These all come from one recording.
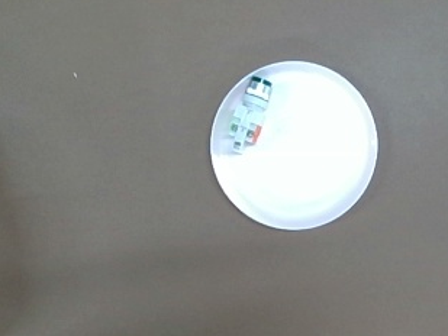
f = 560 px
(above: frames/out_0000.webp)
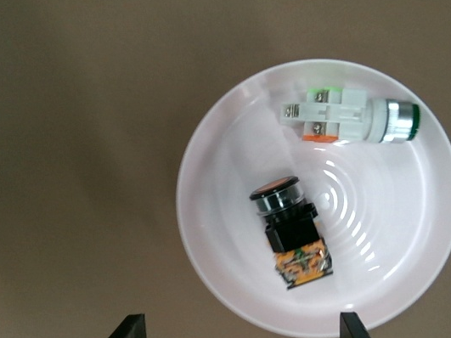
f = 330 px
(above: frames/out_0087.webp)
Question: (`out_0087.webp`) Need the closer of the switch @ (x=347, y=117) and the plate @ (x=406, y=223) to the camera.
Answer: the switch

